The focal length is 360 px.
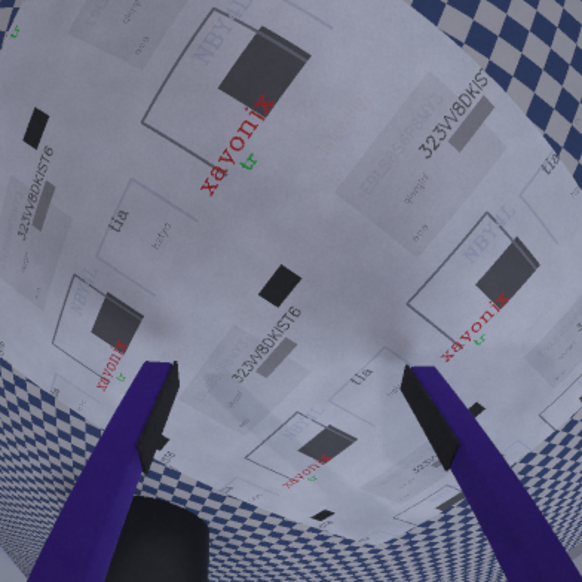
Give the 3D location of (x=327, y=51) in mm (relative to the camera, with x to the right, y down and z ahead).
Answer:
(11, -65, 83)

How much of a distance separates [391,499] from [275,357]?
0.11m

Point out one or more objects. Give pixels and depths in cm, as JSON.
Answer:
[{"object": "cup", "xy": [159, 573], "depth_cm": 13.2}]

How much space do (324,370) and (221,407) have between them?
4.5 centimetres

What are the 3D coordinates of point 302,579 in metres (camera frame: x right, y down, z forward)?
(0.013, 0.237, 0.229)

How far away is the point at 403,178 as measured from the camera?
0.10 metres

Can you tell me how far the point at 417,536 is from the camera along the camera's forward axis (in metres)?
0.19

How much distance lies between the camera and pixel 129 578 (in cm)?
12.2

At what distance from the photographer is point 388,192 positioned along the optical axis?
0.10 meters

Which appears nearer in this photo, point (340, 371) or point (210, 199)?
point (210, 199)

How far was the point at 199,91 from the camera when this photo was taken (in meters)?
0.09

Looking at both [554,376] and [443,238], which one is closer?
[443,238]

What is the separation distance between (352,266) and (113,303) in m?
0.09

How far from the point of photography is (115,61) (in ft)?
0.27

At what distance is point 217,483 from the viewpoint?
16.4cm

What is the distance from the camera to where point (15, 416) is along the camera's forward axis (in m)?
0.16

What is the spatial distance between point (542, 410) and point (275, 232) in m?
0.15
